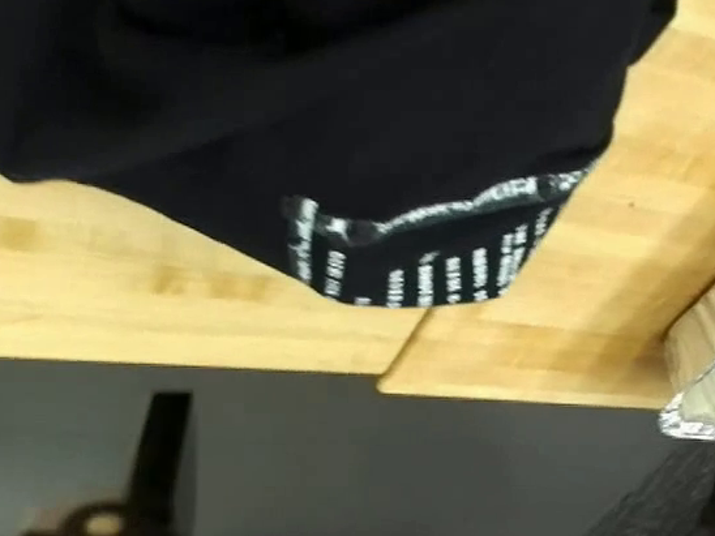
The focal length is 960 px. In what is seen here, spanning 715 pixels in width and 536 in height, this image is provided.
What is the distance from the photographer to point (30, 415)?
198.8 centimetres

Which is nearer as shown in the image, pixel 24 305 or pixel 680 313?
pixel 24 305

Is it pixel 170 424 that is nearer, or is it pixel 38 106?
pixel 170 424

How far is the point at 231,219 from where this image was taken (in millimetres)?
505

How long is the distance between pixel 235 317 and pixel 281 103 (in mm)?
245

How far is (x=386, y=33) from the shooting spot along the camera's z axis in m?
0.423

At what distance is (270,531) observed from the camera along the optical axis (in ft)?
8.601

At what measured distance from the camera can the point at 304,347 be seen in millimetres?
704

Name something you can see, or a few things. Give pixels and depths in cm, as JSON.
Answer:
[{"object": "black cloth", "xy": [287, 84], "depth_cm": 43.2}]

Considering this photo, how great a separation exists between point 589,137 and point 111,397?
1718 mm

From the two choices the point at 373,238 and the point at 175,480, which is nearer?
the point at 175,480

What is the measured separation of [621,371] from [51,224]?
1.909 ft

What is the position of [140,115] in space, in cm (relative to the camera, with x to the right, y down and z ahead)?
(-10.1, -7.0, 44.2)

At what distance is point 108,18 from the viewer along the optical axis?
432 millimetres

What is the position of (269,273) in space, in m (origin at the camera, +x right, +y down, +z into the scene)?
(-0.059, 0.004, 0.638)

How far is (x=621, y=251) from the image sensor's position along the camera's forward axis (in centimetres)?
79.0

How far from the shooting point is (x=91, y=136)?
444mm

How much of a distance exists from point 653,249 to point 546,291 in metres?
0.095
